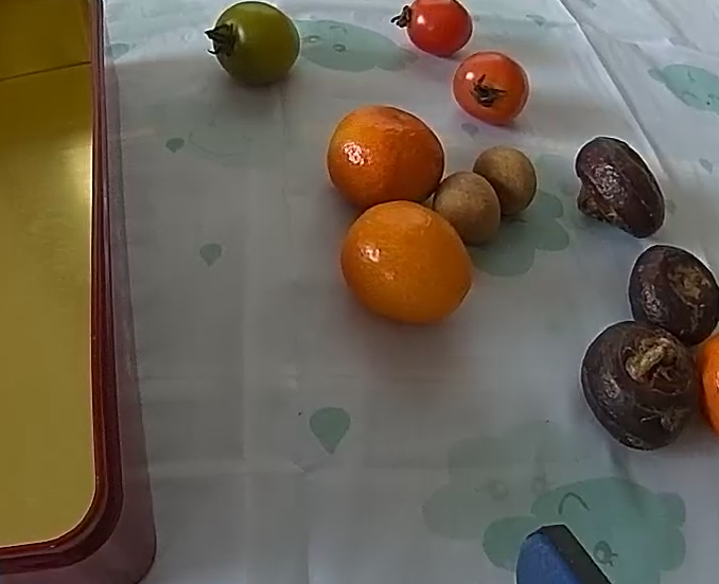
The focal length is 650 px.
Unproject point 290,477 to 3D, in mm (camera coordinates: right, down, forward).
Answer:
(-19, 51, 175)

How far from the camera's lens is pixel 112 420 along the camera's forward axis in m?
0.13

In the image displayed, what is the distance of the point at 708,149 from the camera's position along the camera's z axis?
291mm

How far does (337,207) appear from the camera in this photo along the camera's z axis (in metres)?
0.23

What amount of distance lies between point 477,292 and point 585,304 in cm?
4.1

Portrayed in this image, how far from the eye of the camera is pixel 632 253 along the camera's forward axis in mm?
241

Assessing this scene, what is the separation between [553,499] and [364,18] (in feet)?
0.81

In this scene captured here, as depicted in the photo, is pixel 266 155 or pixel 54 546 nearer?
pixel 54 546

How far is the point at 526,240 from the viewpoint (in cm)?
23.7

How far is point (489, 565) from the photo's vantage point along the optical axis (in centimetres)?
16.7

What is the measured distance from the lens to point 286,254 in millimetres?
220

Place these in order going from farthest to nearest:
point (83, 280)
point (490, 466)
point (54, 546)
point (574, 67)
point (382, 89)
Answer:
point (574, 67), point (382, 89), point (83, 280), point (490, 466), point (54, 546)

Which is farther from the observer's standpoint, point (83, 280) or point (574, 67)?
point (574, 67)

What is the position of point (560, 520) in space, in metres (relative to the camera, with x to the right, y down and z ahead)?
(0.060, 0.065, 0.176)

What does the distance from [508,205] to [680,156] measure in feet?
0.39

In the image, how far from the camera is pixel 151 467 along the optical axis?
6.74 inches

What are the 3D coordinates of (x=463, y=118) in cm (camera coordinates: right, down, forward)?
(4.7, -7.5, 27.6)

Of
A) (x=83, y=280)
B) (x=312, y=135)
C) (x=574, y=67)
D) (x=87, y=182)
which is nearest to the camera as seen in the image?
(x=83, y=280)

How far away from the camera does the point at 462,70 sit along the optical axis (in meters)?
0.26

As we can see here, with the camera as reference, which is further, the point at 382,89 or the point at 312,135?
the point at 382,89

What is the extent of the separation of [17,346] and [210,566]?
0.313 feet

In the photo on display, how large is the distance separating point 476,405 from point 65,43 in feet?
0.75

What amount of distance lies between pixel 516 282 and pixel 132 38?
0.701 feet
